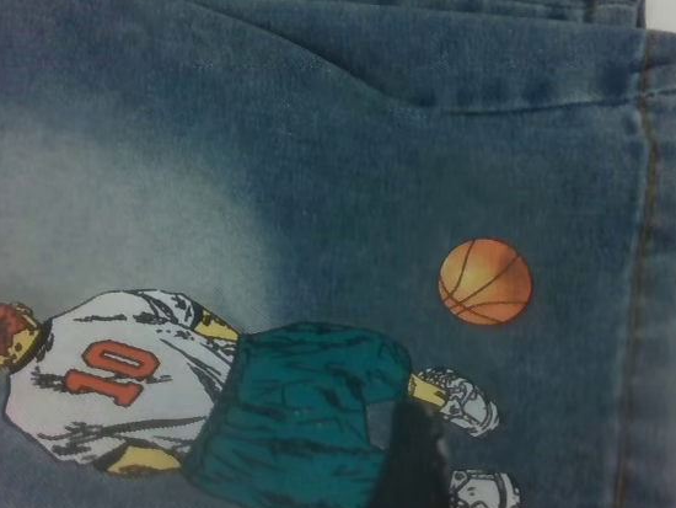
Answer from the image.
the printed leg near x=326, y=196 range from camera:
22.0 cm
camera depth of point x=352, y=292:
21.3 cm
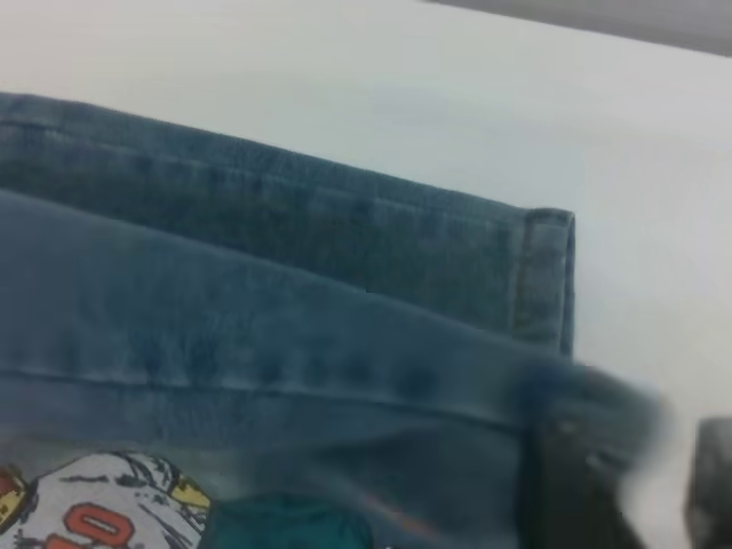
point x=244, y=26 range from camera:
36.4 cm
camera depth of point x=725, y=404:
26.4 cm
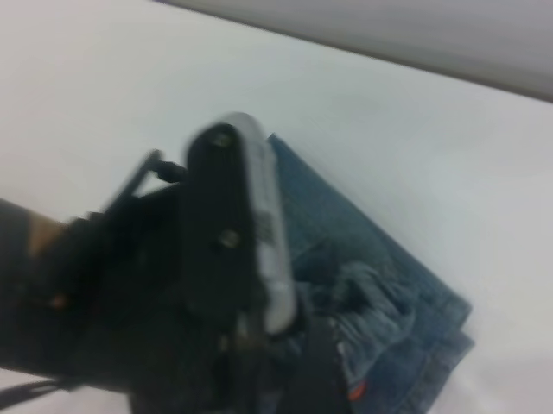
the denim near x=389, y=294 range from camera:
43.0 cm
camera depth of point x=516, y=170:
44.8 cm
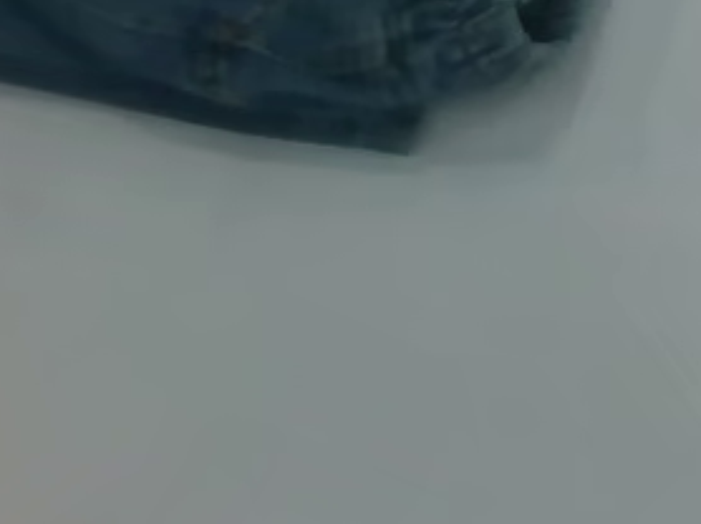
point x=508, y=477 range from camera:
48.1 cm
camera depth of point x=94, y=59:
57.6 cm
